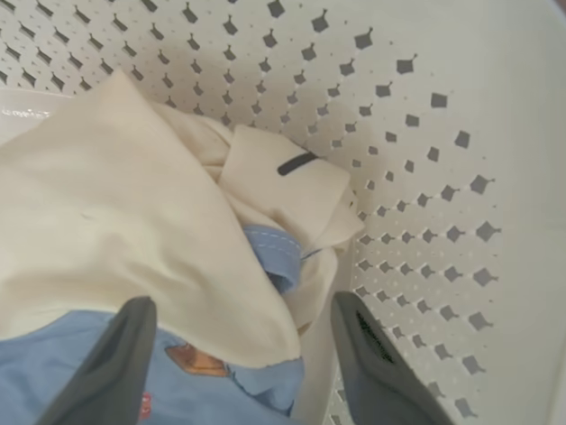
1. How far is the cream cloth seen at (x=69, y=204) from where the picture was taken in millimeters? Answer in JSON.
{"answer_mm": 137}
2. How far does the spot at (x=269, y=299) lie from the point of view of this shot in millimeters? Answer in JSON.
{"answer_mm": 134}
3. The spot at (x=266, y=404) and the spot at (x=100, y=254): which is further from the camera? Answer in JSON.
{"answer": "spot at (x=266, y=404)"}
